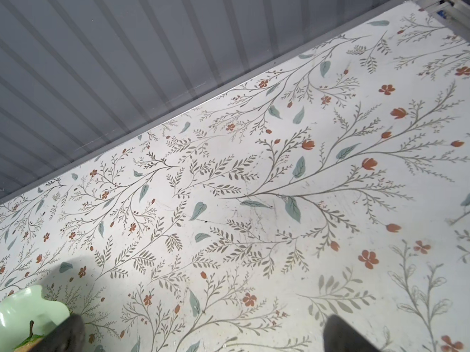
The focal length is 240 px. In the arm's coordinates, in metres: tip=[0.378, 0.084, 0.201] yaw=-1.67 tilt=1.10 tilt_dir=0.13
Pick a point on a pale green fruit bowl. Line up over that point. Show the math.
Pale green fruit bowl: pixel (0, 331)
Spot straight below the gripper: (279, 347)
Error right in the picture ≈ -0.389 m
Error up in the picture ≈ 0.028 m
Picture right, in the arm's axes = (cos(yaw), sin(yaw)) = (cos(-1.67), sin(-1.67)) = (-0.099, -0.995)
Picture up, in the arm's axes = (-sin(yaw), cos(yaw)) = (0.995, -0.099)
Move = error right × picture right + error up × picture up = -0.389 × (-0.099, -0.995) + 0.028 × (0.995, -0.099) = (0.066, 0.384) m
New position = tip + move = (0.378, 0.084) + (0.066, 0.384) = (0.444, 0.468) m
Length of the move = √(0.066² + 0.384²) = 0.390 m
Lined up to begin with (within 0.02 m)? 0.390 ≥ 0.02, so no
